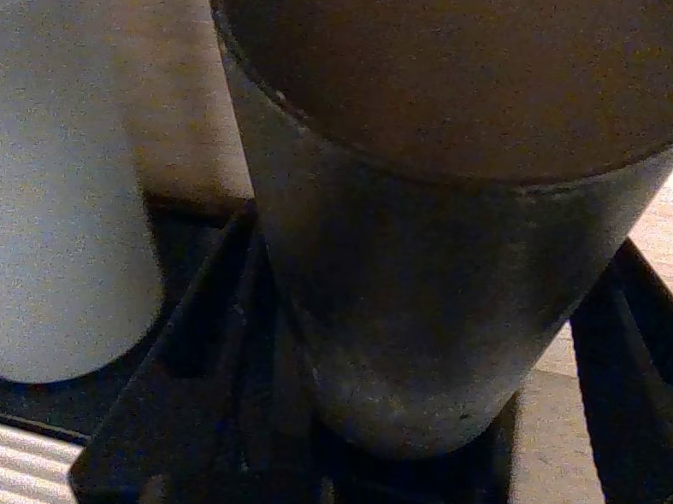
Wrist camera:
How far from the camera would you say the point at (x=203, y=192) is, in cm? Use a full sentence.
From the lens, the point at (x=203, y=192) is about 24.9cm away.

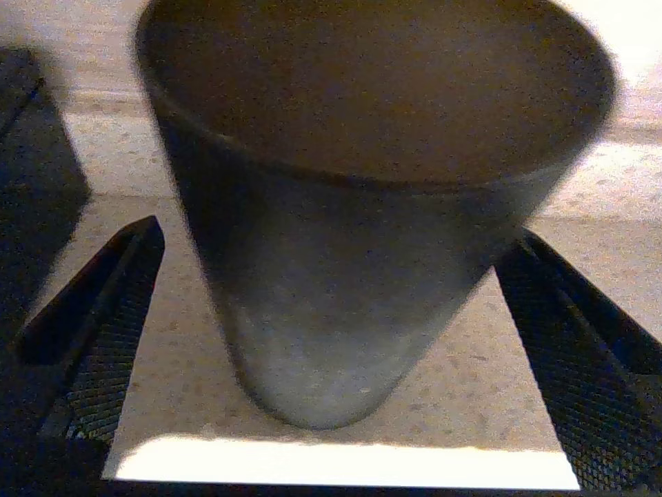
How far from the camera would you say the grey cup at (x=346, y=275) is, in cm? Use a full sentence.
From the lens, the grey cup at (x=346, y=275) is about 7.0cm away.

